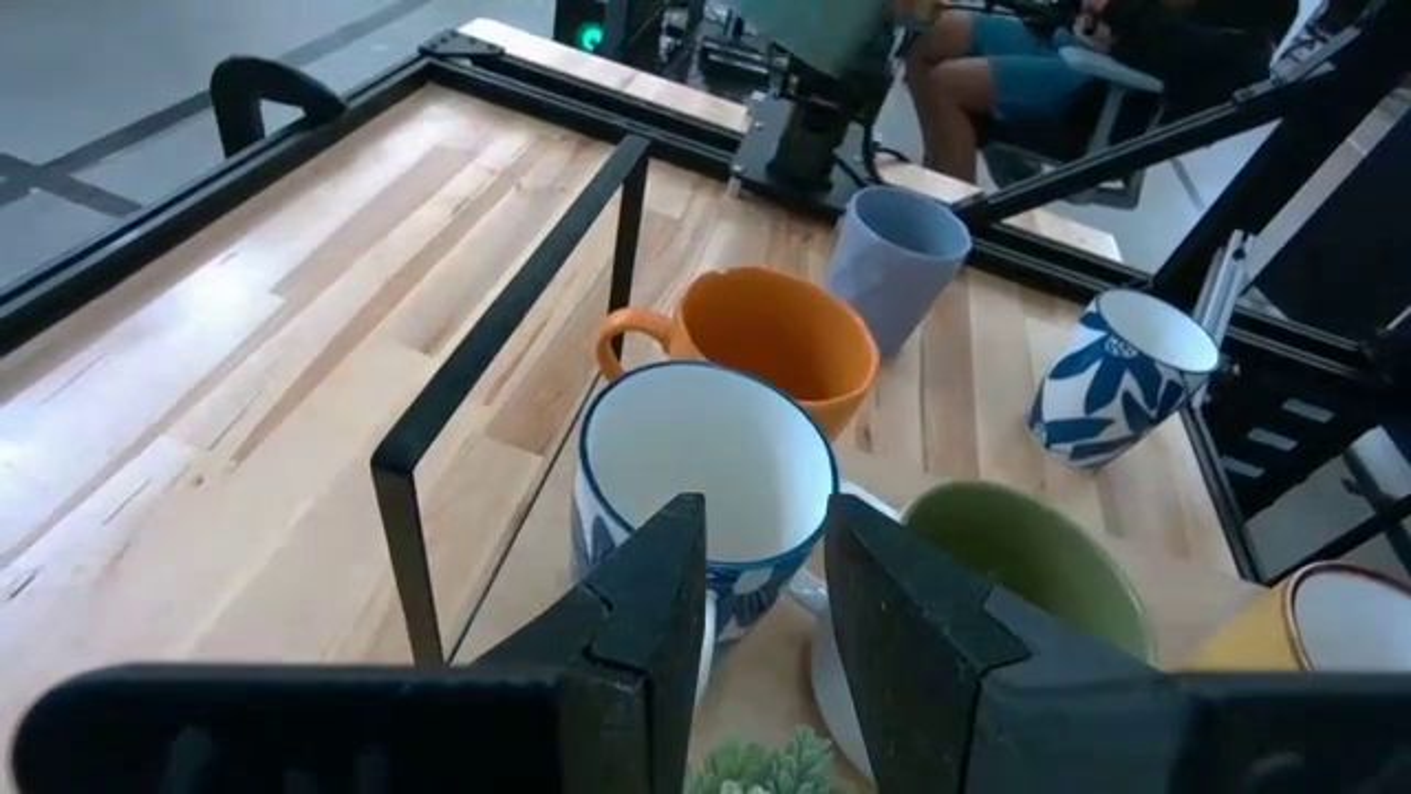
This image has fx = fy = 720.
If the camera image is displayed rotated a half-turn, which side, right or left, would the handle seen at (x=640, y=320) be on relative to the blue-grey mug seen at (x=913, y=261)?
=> Right.
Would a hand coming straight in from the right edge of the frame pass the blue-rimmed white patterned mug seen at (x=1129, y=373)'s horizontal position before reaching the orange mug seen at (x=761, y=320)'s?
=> Yes.
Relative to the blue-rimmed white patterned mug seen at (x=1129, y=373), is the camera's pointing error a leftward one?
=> Yes.
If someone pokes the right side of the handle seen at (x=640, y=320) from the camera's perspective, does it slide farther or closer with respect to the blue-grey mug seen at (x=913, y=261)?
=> Farther.
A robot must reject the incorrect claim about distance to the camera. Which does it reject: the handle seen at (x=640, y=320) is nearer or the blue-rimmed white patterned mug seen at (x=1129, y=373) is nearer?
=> The blue-rimmed white patterned mug is nearer.
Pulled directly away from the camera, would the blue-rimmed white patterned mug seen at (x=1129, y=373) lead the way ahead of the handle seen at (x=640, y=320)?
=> Yes.
